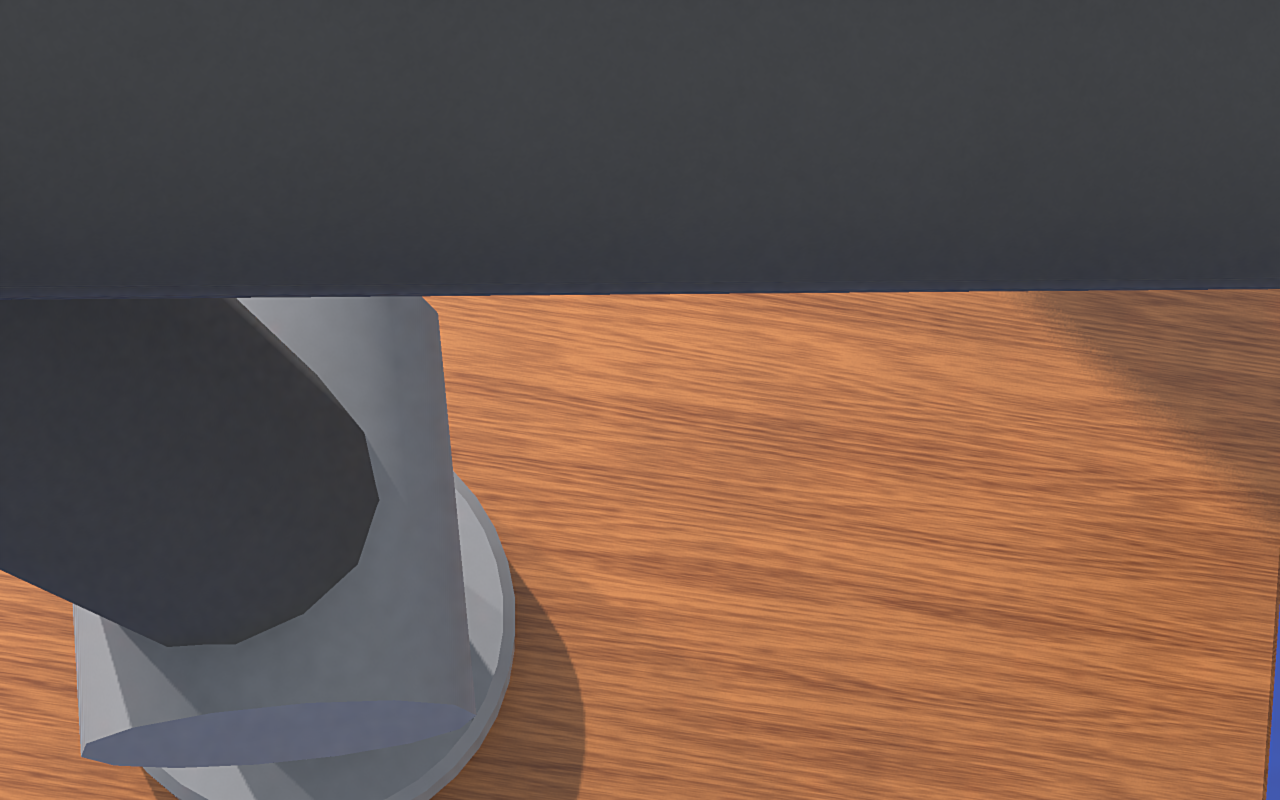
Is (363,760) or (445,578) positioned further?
(363,760)

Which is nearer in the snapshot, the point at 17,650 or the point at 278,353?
the point at 278,353

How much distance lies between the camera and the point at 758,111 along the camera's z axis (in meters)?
0.374

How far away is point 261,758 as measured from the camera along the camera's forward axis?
0.739 m

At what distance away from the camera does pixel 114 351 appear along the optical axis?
0.484 m

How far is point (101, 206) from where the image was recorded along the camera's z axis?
351mm

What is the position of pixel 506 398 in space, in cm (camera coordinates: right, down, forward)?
(-4.7, -0.1, 90.4)

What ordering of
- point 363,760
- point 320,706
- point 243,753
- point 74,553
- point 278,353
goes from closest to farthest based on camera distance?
point 74,553 < point 278,353 < point 320,706 < point 243,753 < point 363,760

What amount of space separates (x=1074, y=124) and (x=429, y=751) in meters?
0.489

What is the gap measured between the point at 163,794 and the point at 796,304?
0.280 m

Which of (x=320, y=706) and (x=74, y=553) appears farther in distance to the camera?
(x=320, y=706)

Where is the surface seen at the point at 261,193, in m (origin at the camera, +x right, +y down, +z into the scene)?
(-0.053, -0.029, 0.358)

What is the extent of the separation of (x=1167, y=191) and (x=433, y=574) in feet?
1.063

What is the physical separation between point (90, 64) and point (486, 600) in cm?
52.1

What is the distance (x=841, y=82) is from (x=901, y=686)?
530 millimetres

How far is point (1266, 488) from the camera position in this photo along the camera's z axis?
90.9 centimetres

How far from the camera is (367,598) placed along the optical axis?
66.6 cm

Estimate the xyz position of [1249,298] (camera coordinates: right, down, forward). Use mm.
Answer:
(222, -37, 928)

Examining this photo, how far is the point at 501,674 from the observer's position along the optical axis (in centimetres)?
84.5

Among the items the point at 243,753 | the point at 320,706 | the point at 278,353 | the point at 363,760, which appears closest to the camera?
the point at 278,353

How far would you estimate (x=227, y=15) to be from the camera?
1.134ft

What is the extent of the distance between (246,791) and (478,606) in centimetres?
9.6

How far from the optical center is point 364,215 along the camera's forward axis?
0.365 meters
